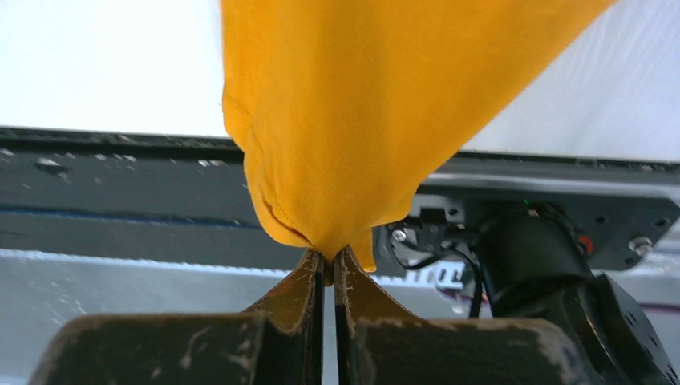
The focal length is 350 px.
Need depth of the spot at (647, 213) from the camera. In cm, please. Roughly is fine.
24 cm
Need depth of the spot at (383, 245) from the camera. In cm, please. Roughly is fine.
28 cm
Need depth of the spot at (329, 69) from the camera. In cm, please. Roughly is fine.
17 cm
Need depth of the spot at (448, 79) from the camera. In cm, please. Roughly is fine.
19 cm
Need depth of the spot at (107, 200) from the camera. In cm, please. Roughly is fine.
28 cm
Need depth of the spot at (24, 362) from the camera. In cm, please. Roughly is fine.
51 cm
